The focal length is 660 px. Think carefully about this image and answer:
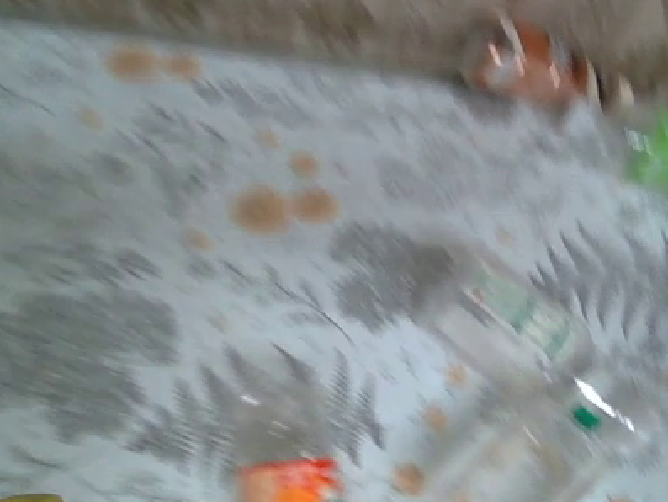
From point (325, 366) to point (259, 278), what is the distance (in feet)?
0.261

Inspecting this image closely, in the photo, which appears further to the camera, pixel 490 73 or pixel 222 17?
pixel 222 17

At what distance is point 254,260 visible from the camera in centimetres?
47.5

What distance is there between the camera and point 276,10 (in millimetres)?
581

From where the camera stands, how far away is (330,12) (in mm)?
576

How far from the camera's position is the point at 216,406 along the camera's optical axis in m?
0.418

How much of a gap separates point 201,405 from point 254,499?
93mm

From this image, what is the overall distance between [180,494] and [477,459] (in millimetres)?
185

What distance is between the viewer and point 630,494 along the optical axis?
0.406m

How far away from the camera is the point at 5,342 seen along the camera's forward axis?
1.410 ft

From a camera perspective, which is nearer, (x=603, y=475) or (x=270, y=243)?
(x=603, y=475)

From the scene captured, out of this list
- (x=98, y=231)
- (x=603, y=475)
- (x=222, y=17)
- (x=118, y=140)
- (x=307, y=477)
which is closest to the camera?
(x=307, y=477)

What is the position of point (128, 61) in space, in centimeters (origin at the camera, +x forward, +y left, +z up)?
(56.4, 16.9, 15.6)

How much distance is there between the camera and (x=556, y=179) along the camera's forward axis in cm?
53.8

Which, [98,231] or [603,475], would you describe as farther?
[98,231]

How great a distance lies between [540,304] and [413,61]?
0.294 meters

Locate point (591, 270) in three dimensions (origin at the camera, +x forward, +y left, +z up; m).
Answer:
(0.494, -0.200, -0.015)

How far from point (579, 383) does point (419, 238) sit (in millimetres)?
157

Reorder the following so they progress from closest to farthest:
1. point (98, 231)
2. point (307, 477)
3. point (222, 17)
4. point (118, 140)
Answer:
1. point (307, 477)
2. point (98, 231)
3. point (118, 140)
4. point (222, 17)

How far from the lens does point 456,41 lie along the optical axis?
0.584 metres

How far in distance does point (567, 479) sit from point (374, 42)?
1.312 ft

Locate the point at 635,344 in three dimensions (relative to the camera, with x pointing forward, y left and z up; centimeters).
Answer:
(46.4, -22.2, -6.9)

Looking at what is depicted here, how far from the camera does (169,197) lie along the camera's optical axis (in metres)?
0.497
